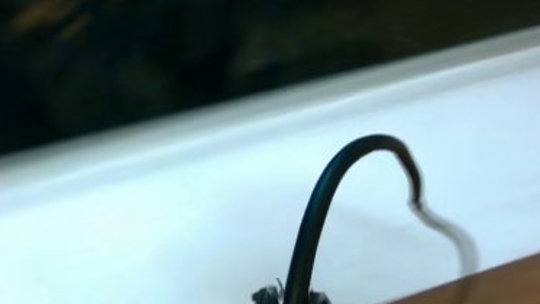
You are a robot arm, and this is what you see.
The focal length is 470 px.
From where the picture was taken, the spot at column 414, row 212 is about 645 mm away.
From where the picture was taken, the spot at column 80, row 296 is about 594 mm away.
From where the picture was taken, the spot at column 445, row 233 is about 681 mm away.
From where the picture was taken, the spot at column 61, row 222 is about 535 mm away.
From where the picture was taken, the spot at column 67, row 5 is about 471 mm away.
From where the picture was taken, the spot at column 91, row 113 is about 528 mm away.
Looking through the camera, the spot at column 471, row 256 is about 723 mm away.
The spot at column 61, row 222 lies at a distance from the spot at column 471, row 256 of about 589 mm.
